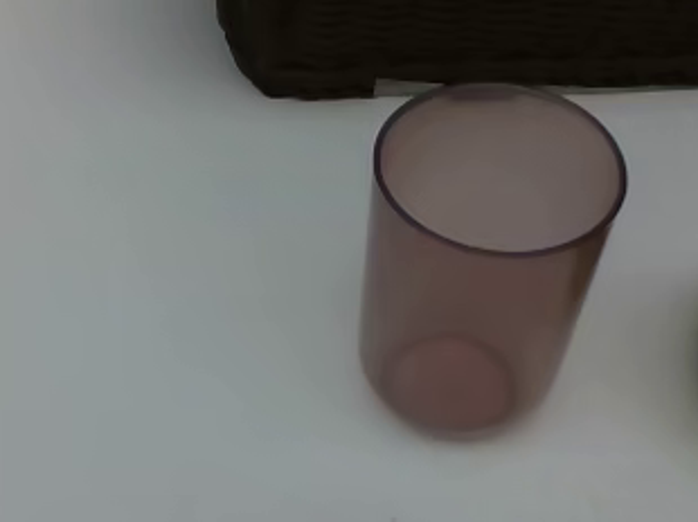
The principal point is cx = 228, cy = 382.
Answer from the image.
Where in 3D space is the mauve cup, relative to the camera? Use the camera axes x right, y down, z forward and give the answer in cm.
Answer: (7.8, -5.4, 39.5)
